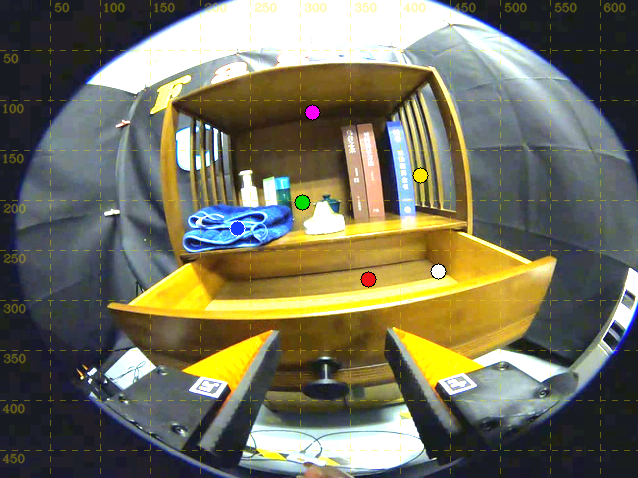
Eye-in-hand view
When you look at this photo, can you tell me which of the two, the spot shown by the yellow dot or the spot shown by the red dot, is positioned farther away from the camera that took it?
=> The spot shown by the yellow dot.
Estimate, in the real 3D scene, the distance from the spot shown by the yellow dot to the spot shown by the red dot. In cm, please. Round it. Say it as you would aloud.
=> Thirty-two centimetres.
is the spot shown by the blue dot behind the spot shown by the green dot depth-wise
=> No.
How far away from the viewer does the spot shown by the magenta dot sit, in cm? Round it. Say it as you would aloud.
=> Fifty-four centimetres.
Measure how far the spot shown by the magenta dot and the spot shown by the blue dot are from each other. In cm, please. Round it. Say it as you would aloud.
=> Forty-six centimetres.
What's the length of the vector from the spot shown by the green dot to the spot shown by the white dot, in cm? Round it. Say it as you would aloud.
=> Forty-five centimetres.
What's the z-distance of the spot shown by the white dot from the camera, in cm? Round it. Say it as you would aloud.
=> Thirty-nine centimetres.
